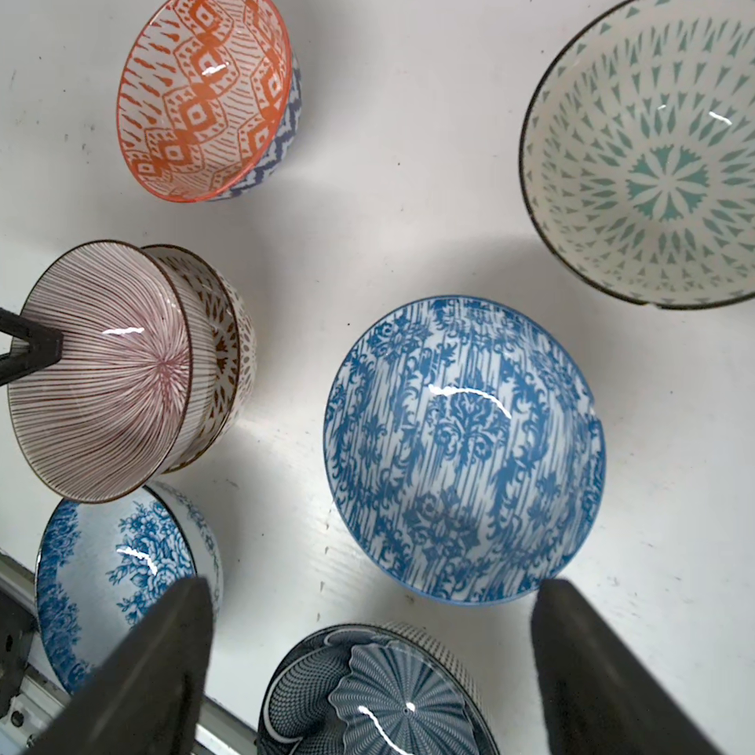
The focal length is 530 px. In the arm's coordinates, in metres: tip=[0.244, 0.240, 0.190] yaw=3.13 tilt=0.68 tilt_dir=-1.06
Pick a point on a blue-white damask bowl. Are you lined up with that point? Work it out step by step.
Blue-white damask bowl: at (463, 428)
Where the gripper would land if it went straight down: (496, 459)
Gap right in the picture ≈ -0.016 m
Gap up in the picture ≈ 0.013 m
Picture right, in the arm's axes = (cos(yaw), sin(yaw)) = (cos(3.13), sin(3.13)) = (-1.000, 0.012)
Picture up, in the arm's axes = (-sin(yaw), cos(yaw)) = (-0.012, -1.000)
Move = gap right × picture right + gap up × picture up = -0.016 × (-1.000, 0.012) + 0.013 × (-0.012, -1.000) = (0.016, -0.013) m
New position = tip + move = (0.244, 0.240) + (0.016, -0.013) = (0.260, 0.227) m
Distance to move = √(0.016² + (-0.013)²) = 0.021 m
Lined up (within 0.02 m)? 0.021 ≥ 0.02, so no
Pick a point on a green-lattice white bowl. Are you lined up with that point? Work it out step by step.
Green-lattice white bowl: at (704, 137)
Where the gripper would land if it went straight down: (496, 459)
Gap right in the picture ≈ 0.093 m
Gap up in the picture ≈ 0.137 m
Picture right, in the arm's axes = (cos(yaw), sin(yaw)) = (cos(3.13), sin(3.13)) = (-1.000, 0.012)
Picture up, in the arm's axes = (-sin(yaw), cos(yaw)) = (-0.012, -1.000)
Move = gap right × picture right + gap up × picture up = 0.093 × (-1.000, 0.012) + 0.137 × (-0.012, -1.000) = (-0.095, -0.136) m
New position = tip + move = (0.244, 0.240) + (-0.095, -0.136) = (0.149, 0.104) m
Distance to move = √((-0.095)² + (-0.136)²) = 0.166 m
Lined up (within 0.02 m)? 0.166 ≥ 0.02, so no
